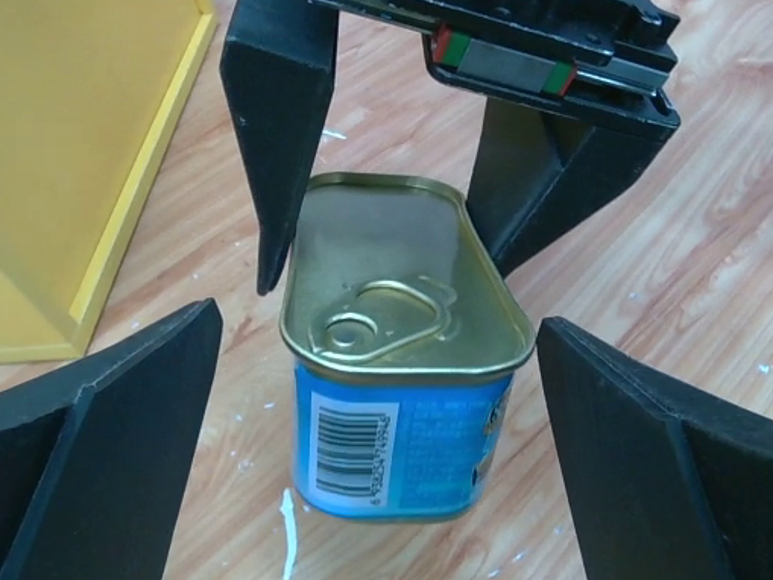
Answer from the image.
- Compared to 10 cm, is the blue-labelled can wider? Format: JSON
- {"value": false}
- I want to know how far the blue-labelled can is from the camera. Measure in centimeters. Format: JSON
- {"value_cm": 12.4}
